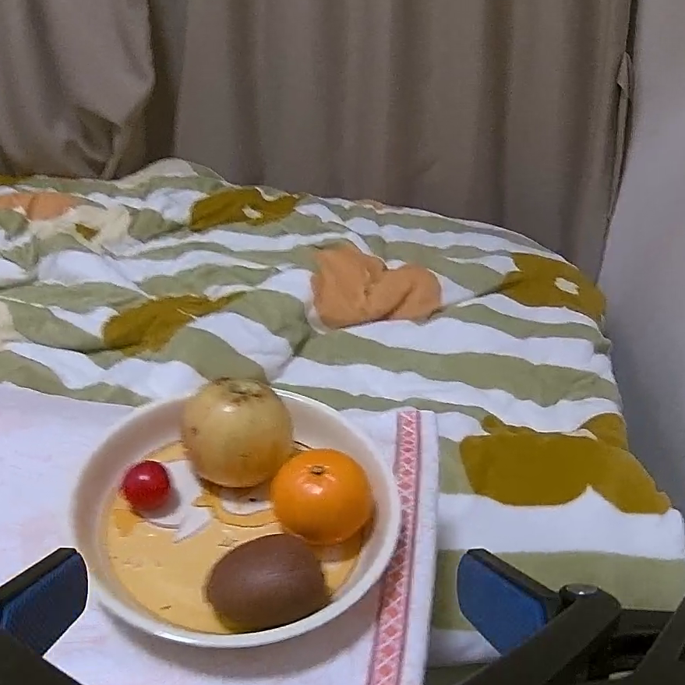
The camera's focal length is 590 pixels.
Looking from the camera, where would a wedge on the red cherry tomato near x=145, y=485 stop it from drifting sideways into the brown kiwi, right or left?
right
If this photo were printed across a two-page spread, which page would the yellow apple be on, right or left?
left
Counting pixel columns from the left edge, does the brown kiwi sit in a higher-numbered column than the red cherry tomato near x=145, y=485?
yes
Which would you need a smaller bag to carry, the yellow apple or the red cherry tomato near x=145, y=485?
the red cherry tomato
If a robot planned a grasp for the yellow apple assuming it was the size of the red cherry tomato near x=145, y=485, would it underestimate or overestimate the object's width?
underestimate
